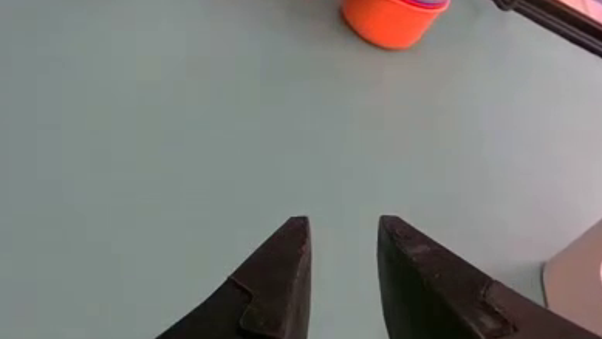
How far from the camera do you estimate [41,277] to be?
236 millimetres

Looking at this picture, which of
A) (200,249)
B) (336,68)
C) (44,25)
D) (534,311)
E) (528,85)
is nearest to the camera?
(534,311)

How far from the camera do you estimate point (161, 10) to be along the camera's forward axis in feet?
1.195

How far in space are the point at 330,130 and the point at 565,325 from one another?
0.982 feet

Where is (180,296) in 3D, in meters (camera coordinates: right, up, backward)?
(-0.061, -0.064, -0.256)

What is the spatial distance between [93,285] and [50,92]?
0.120 m

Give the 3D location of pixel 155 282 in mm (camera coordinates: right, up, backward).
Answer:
(-73, -56, -255)

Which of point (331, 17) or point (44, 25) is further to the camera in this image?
point (331, 17)

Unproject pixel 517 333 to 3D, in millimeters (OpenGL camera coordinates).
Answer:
(26, -20, -61)

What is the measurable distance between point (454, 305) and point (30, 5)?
34.2 cm

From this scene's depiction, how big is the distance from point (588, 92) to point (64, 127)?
20.11 inches

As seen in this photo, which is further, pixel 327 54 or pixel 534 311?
pixel 327 54

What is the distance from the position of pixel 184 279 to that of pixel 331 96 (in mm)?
182

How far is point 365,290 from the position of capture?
0.298 metres

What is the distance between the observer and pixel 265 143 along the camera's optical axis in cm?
33.1

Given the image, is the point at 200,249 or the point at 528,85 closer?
the point at 200,249

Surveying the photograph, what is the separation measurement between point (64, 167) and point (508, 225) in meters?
0.302

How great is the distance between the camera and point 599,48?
58.6 cm

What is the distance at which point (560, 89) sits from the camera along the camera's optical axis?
0.518 metres

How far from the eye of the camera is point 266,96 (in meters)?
0.354

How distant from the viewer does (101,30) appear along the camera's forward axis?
332mm

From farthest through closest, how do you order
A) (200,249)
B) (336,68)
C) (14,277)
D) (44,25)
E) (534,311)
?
1. (336,68)
2. (44,25)
3. (200,249)
4. (14,277)
5. (534,311)

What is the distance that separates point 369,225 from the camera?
326 mm
